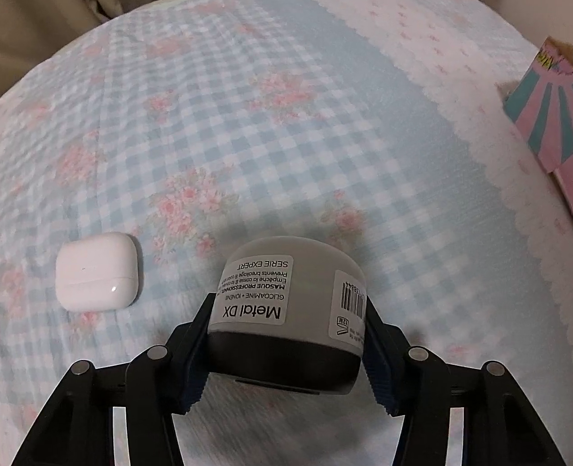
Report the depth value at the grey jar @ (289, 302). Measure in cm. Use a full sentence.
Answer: The grey jar @ (289, 302) has a depth from the camera of 7.8 centimeters.
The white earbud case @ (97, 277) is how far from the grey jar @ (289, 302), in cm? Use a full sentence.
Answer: The 3D distance between the grey jar @ (289, 302) and the white earbud case @ (97, 277) comes to 11.9 centimeters.
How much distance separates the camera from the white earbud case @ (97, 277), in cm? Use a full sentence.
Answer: Looking through the camera, the white earbud case @ (97, 277) is about 12.8 centimeters away.
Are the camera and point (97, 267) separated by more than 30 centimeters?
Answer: Nope.
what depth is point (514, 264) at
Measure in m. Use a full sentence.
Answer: Measured from the camera, point (514, 264) is 0.141 meters away.
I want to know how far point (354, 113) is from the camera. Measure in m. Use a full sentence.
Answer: From the lens, point (354, 113) is about 0.183 meters away.
